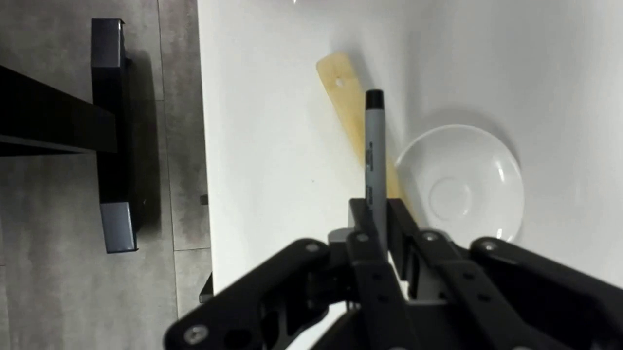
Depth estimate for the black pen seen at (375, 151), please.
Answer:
16.5 centimetres
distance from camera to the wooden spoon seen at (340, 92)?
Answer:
25.4 centimetres
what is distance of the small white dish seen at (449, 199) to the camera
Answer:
29.6 centimetres
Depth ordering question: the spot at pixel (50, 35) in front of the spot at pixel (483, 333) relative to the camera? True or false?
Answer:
false
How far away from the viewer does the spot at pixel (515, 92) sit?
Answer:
30.5 centimetres
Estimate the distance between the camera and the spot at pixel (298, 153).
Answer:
27.9 centimetres
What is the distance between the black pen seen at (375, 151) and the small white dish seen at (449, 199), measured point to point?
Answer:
15.8 centimetres
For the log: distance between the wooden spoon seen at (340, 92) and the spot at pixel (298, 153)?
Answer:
5.8 centimetres
